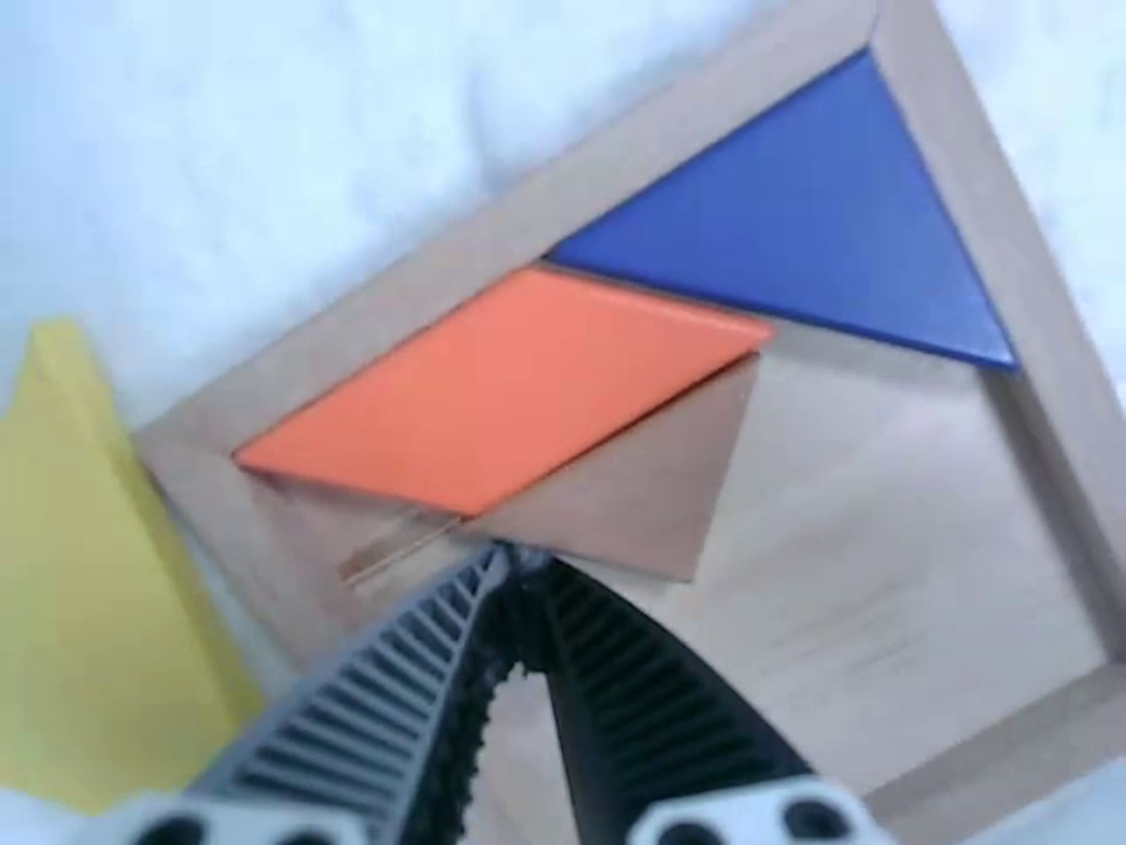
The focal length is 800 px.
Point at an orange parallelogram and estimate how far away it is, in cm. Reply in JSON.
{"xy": [512, 377], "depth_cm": 10.5}
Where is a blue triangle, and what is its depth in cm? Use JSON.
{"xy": [810, 212], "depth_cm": 9.9}
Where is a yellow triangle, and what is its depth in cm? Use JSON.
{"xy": [80, 583], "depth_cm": 11.4}
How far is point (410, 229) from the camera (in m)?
0.10
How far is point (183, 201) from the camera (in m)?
0.10
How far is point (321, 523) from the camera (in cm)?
11.5
